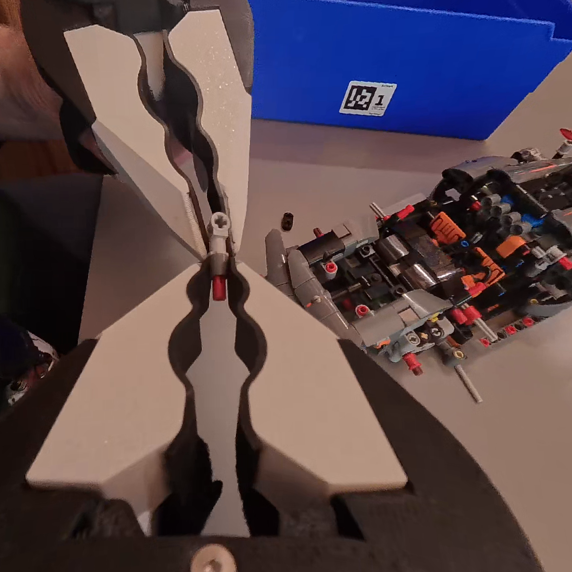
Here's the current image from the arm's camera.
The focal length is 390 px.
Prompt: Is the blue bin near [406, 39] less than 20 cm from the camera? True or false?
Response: False.

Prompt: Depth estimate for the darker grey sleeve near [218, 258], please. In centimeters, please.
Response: 13.5

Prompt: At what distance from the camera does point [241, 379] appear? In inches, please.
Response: 8.8

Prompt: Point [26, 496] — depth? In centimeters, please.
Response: 5.3

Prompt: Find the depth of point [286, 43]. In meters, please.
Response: 0.311

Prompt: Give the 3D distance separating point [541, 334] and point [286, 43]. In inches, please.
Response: 11.0

